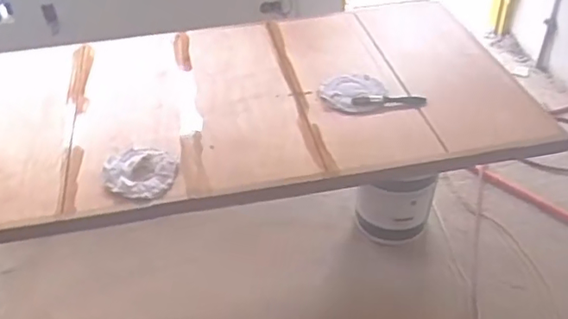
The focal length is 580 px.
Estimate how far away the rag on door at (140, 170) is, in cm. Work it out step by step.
Edges: (102, 173), (177, 173)
Physical size ≈ 17.9 cm
Size in the image = 177 - 102 = 75 px
Distance from the camera = focal length * physical size / size in the image = 580 * 17.9 / 75 = 138.4 cm
